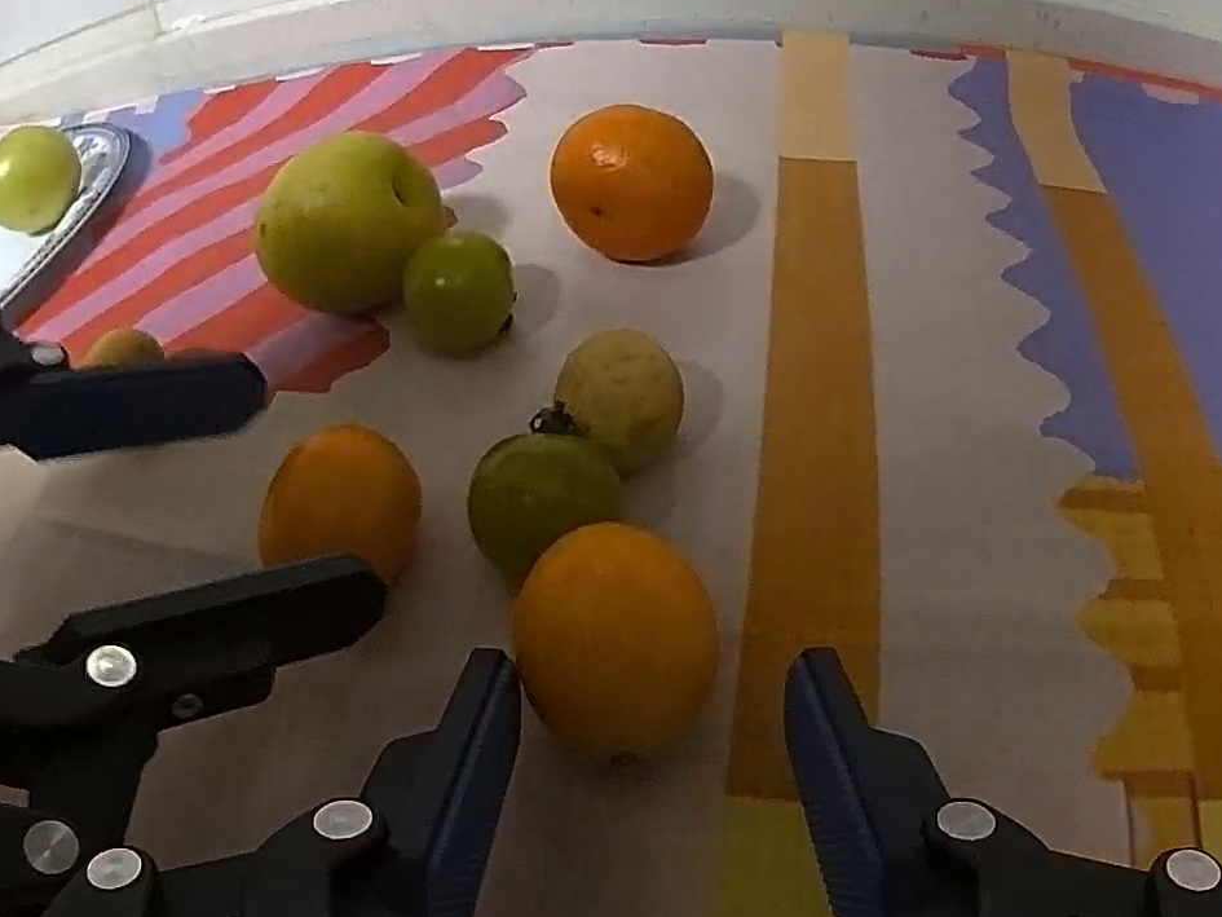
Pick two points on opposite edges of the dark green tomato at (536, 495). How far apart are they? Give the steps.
True size ≈ 2.8 cm
Edge pixels: (474, 537), (604, 451)
Apparent size = √((604 - 474)² + (537 - 451)²) = 156 px
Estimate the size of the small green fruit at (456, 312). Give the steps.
True size ≈ 3.1 cm
Edge pixels: (449, 357), (470, 230)
Apparent size = √((470 - 449)² + (357 - 230)²) = 129 px
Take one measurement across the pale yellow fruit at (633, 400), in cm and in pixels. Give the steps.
True size ≈ 2.6 cm
Edge pixels: (580, 344), (671, 441)
Apparent size = √((671 - 580)² + (441 - 344)²) = 133 px
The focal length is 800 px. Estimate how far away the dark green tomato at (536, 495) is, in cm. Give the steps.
Distance from the camera = focal length × true size / apparent size = 800 × 2.8 / 156 = 14.4 cm
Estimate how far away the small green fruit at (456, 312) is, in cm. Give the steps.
Distance from the camera = focal length × true size / apparent size = 800 × 3.1 / 129 = 19.2 cm
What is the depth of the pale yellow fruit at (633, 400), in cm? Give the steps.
Distance from the camera = focal length × true size / apparent size = 800 × 2.6 / 133 = 15.6 cm
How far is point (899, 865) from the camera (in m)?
0.072
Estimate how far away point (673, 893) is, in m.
0.113
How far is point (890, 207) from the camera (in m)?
0.220
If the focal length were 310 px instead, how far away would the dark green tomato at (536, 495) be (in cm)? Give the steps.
Distance from the camera = focal length × true size / apparent size = 310 × 2.8 / 156 = 5.6 cm
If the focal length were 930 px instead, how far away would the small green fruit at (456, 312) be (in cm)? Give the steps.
Distance from the camera = focal length × true size / apparent size = 930 × 3.1 / 129 = 22.3 cm
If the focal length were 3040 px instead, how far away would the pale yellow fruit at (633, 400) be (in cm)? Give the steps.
Distance from the camera = focal length × true size / apparent size = 3040 × 2.6 / 133 = 59.4 cm
